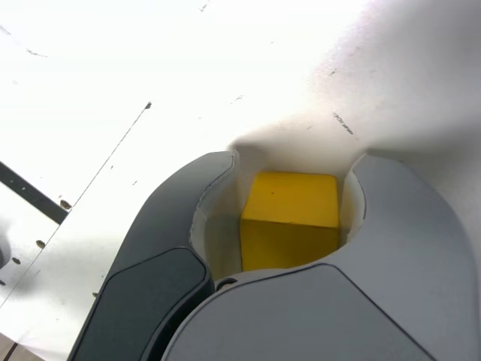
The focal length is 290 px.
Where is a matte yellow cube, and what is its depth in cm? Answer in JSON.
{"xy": [289, 218], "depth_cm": 11.7}
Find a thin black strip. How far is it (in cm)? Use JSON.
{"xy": [16, 186], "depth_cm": 21.1}
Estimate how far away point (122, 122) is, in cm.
15.9
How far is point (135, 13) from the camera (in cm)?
12.8
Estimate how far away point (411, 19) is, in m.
0.105
